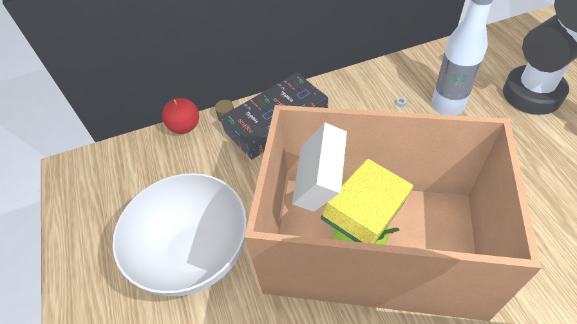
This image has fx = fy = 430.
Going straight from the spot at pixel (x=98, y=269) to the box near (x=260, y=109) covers 36.5 centimeters.
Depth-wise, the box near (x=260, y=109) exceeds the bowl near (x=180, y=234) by 10.1 centimeters.
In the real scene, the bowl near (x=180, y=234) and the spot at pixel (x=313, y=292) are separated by 22.7 centimeters, point to point.
